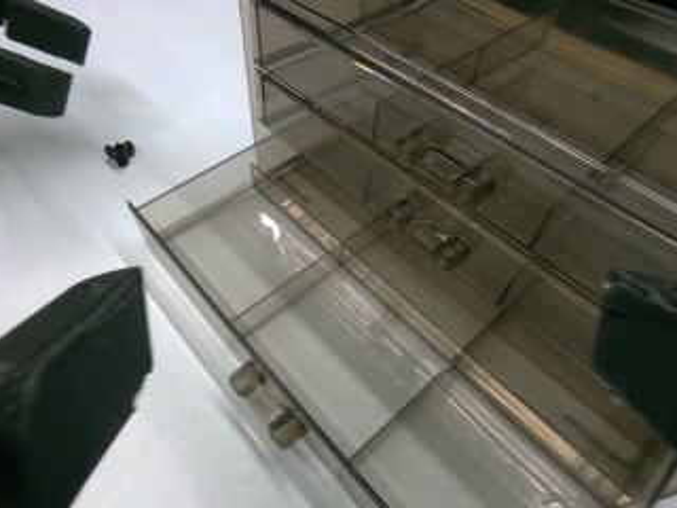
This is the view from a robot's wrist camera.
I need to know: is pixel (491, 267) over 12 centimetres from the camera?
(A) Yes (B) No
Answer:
(A)
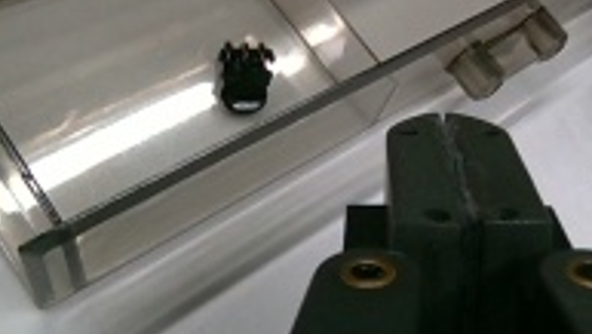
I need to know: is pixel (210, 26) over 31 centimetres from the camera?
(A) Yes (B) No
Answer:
(B)
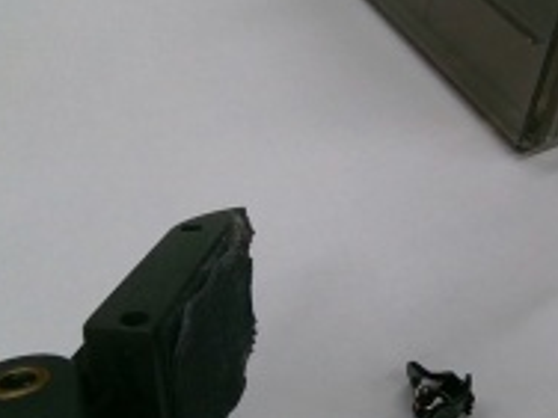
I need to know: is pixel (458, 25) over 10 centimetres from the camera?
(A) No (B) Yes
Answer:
(B)
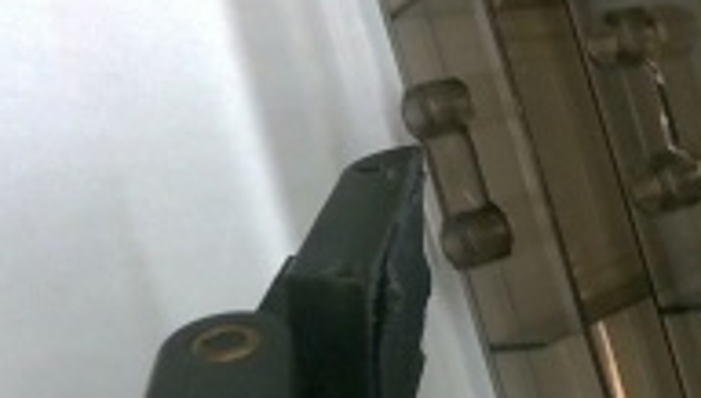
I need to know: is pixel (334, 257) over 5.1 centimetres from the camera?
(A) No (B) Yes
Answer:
(B)
